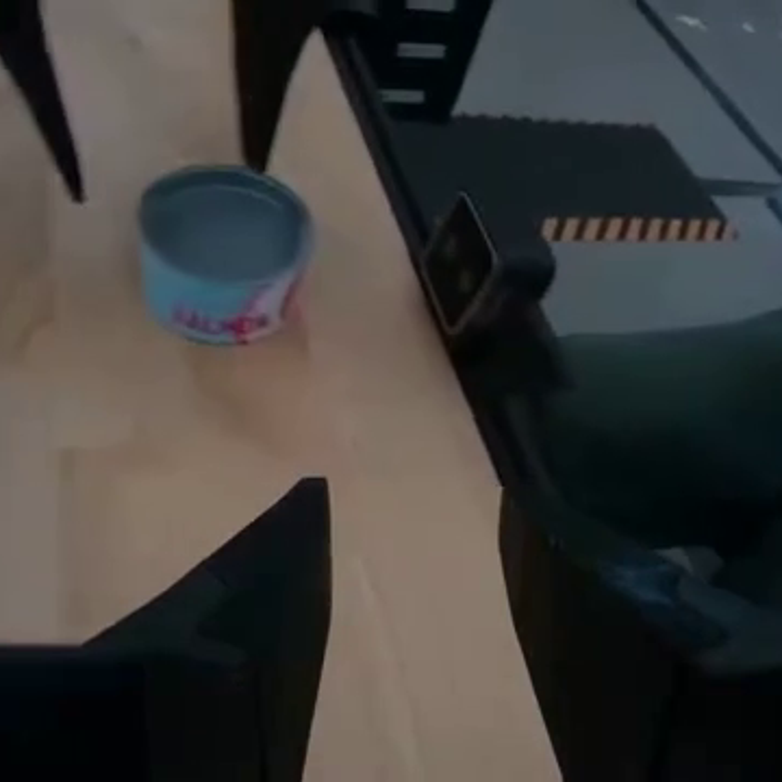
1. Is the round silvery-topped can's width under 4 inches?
Yes
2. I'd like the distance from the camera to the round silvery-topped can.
10.7 inches
